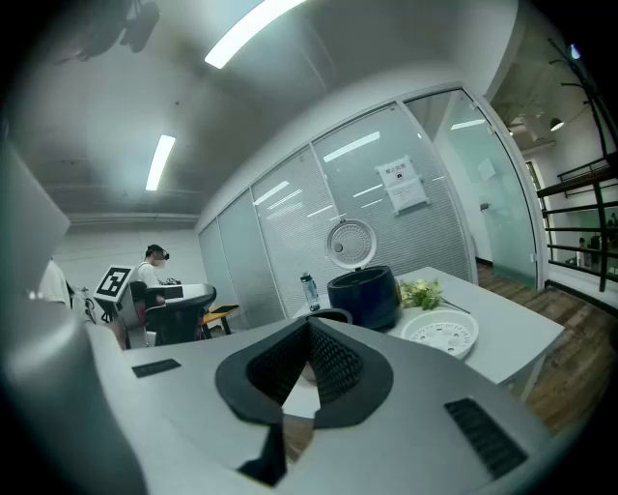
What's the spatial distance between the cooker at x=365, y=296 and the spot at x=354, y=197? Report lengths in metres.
1.16
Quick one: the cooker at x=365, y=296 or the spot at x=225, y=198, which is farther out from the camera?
spot at x=225, y=198
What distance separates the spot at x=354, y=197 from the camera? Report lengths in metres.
1.37
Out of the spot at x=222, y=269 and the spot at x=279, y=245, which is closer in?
spot at x=279, y=245
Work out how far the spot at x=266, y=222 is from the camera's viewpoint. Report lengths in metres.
1.96
